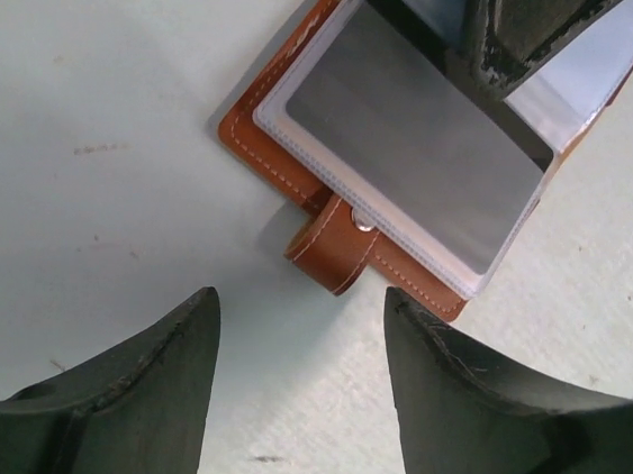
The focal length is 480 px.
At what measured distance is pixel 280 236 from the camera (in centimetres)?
15.7

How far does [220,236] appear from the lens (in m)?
0.152

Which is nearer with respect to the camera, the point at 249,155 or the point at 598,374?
the point at 249,155

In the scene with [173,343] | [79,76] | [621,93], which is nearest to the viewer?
[173,343]

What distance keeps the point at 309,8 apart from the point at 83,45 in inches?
2.74

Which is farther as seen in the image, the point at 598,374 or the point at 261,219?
the point at 598,374

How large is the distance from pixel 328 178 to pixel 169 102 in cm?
5.3

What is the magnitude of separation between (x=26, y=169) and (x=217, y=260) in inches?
2.38

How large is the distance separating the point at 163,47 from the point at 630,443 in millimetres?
145

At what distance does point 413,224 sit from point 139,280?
86 mm

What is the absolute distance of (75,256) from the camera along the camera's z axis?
14.1cm

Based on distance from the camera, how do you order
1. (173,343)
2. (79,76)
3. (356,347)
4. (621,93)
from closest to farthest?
(173,343), (79,76), (356,347), (621,93)

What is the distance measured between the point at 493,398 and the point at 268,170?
0.335 feet

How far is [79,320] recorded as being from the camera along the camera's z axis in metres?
0.143

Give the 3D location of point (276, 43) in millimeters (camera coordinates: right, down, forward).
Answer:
(-13, -61, 152)

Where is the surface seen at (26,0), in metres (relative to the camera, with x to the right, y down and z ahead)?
(-0.081, -0.066, 0.132)

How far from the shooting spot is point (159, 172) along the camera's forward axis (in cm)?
14.5

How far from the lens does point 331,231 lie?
15.1 cm

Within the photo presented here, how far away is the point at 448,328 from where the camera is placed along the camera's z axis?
0.108m

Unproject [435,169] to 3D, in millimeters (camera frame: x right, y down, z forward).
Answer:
(38, -22, 155)

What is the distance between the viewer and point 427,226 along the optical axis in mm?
154

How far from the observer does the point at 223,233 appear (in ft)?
0.499

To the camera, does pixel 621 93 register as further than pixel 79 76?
Yes
